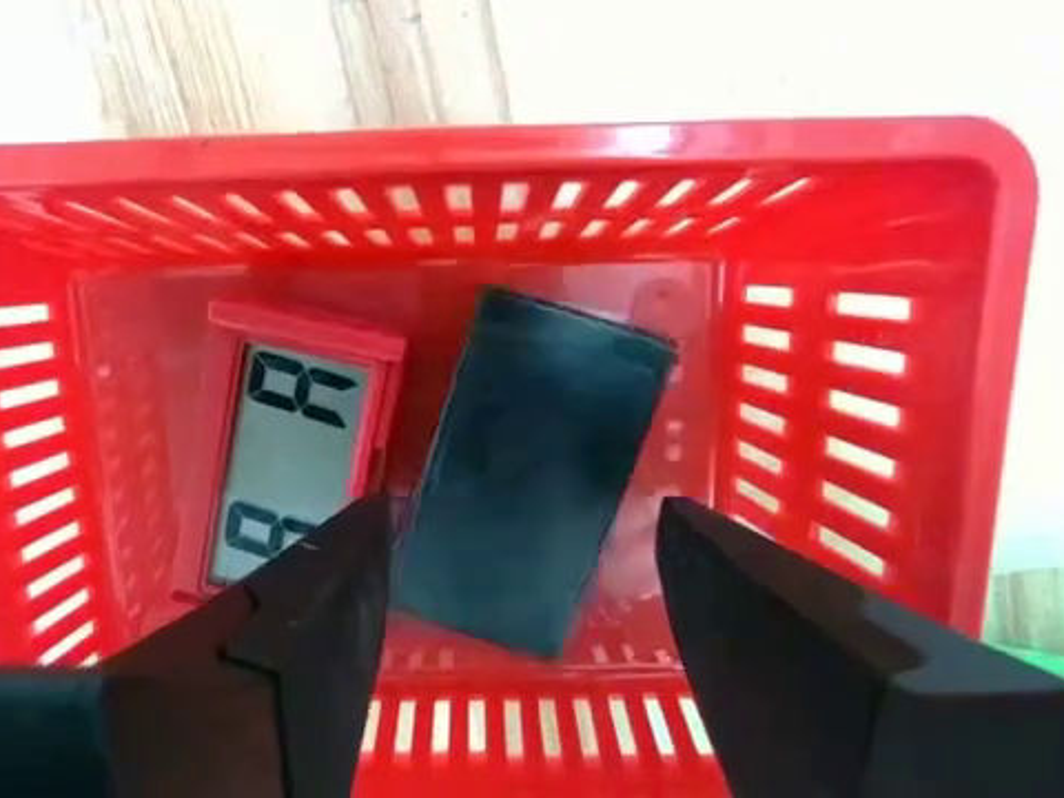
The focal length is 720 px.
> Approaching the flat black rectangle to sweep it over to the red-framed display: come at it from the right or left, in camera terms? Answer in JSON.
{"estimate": "right"}
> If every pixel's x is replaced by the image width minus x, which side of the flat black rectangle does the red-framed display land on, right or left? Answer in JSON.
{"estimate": "right"}
